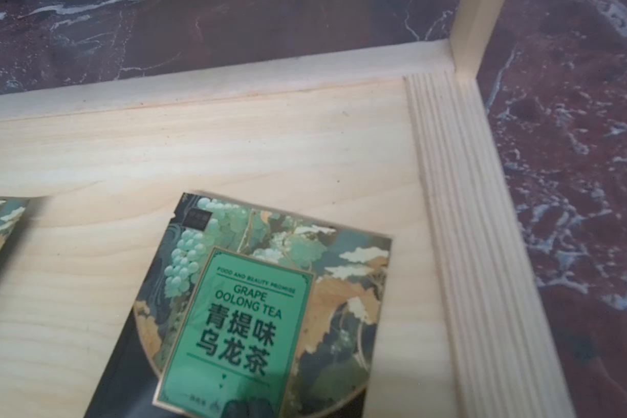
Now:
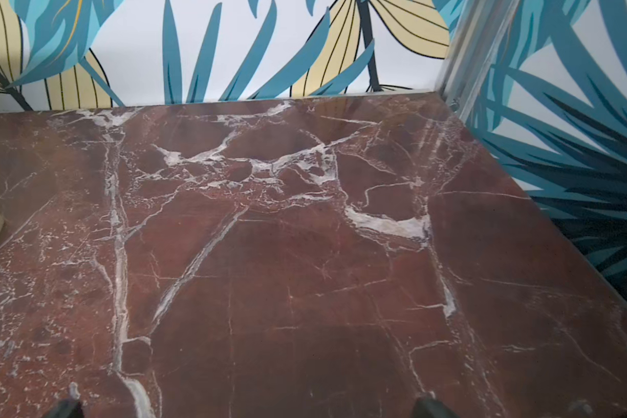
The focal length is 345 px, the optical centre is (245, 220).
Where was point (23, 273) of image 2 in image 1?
[563, 173]
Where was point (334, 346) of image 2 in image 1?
out of view
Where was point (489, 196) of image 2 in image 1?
out of view
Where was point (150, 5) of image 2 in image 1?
out of view
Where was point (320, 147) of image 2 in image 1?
out of view
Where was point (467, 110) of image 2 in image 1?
out of view
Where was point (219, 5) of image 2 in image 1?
out of view
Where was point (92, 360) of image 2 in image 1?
out of view
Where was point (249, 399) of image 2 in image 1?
out of view
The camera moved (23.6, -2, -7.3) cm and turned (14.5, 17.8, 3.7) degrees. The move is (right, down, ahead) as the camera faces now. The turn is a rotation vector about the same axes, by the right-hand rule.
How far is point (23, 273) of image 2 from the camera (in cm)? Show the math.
In image 1: (563, 173)
Lens distortion: small
With the camera's turn undone = (563, 173) rotated by (-14.5, -17.8, -3.7) degrees = (403, 248)
Shift in x = 403 - 23 = 380 px
Pixels from centre = 403 - 245 = 158 px
Depth = (focal length × move right - pixels from centre × move ahead) / shift = (345 × 23.6 - 158 × (-7.3)) / 380 = (8142 - (-1153.4)) / 380 = 9295.4 / 380 = 24.5 cm
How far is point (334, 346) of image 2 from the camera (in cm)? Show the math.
In image 1: out of view, so can't triangulate
Depth by eye ≈ 20.7 cm
